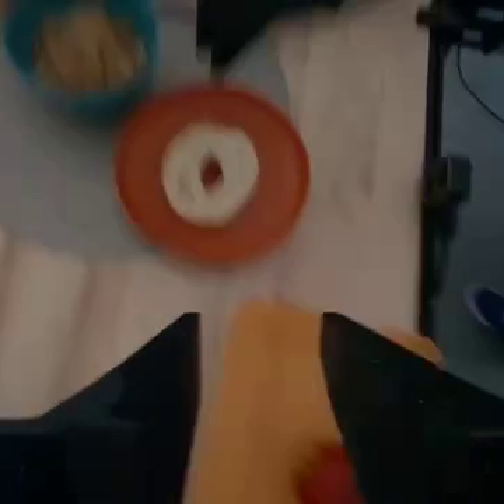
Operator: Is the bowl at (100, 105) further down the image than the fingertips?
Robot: no
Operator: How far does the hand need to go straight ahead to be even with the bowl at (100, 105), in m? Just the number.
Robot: 0.356
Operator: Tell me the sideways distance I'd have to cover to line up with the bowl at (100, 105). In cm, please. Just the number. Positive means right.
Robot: -13.1
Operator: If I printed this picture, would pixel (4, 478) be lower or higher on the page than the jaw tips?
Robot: lower
